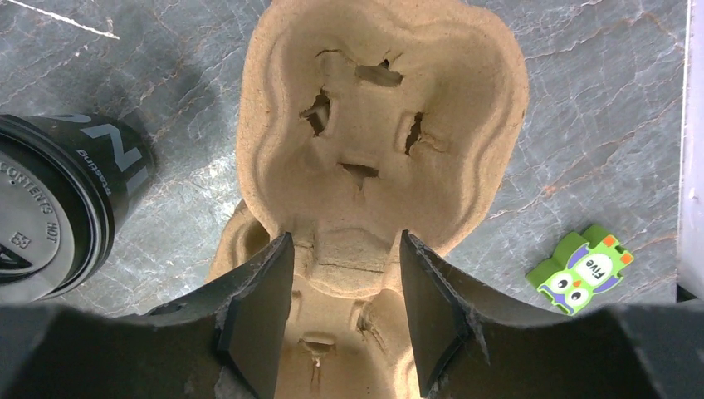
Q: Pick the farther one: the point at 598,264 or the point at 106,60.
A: point at 598,264
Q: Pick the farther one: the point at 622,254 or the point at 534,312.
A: point at 622,254
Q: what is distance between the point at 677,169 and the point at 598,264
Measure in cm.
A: 9.4
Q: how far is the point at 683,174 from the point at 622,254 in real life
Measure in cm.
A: 7.8
